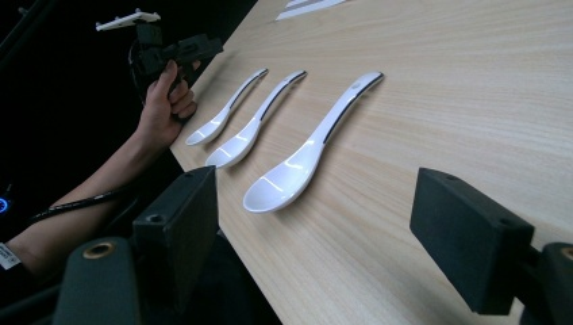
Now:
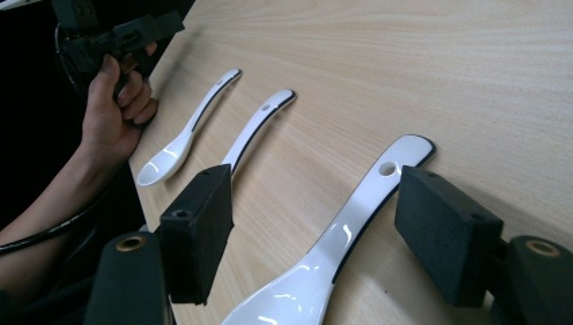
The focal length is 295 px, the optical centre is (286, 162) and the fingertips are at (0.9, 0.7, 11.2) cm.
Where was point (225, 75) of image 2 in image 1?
[254, 73]
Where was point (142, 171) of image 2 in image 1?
[189, 137]
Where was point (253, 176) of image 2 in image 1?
[276, 123]
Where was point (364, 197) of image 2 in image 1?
[340, 102]
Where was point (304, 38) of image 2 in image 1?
[313, 43]
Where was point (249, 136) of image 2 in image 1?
[271, 98]
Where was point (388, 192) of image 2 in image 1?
[353, 98]
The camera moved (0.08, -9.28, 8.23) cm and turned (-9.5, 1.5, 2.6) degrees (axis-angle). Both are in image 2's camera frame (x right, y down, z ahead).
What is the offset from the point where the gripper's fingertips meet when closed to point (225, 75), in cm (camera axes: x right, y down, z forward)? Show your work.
In image 1: (254, 73)
Lens distortion: small
Without the rotation = (254, 73) rotated by (9.5, -1.5, -2.6) degrees = (238, 18)
Shift in y = 18 - 75 = -57 px
Pixels from centre = 18 - 162 = -144 px
Depth = (focal length * move down - pixels from centre * move ahead) / shift = (295 * (-9.28) - (-144) * 8.23) / (-57) = (-2737.6 - (-1185.12)) / (-57) = -1552.48 / (-57) = 27.2 cm
Right of the camera = (x - centre x) * depth / focal length = (225 - 286) * 27.2 / 295 = -5.6 cm
Down from the camera = (y - centre y) * depth / focal length = (75 - 162) * 27.2 / 295 = -8.0 cm
From the fingertips = (right, down, depth) - fingertips = (-5.6, -8.0, 27.2) - (0.9, 0.7, 11.2) = (-6.5, -8.7, 16.0) cm
Between the fingers? no
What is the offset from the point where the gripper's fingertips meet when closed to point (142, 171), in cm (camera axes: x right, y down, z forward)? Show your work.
In image 1: (189, 137)
Lens distortion: small
Without the rotation = (189, 137) rotated by (9.5, -1.5, -2.6) degrees = (175, 91)
Shift in y = 91 - 171 = -80 px
Pixels from centre = 91 - 162 = -71 px
Depth = (focal length * move down - pixels from centre * move ahead) / shift = (295 * (-9.28) - (-71) * 8.23) / (-80) = (-2737.6 - (-584.33)) / (-80) = -2153.27 / (-80) = 26.9 cm
Right of the camera = (x - centre x) * depth / focal length = (142 - 286) * 26.9 / 295 = -13.1 cm
Down from the camera = (y - centre y) * depth / focal length = (171 - 162) * 26.9 / 295 = 0.8 cm
From the fingertips = (right, down, depth) - fingertips = (-13.1, 0.8, 26.9) - (0.9, 0.7, 11.2) = (-14.0, 0.1, 15.7) cm
Between the fingers? no
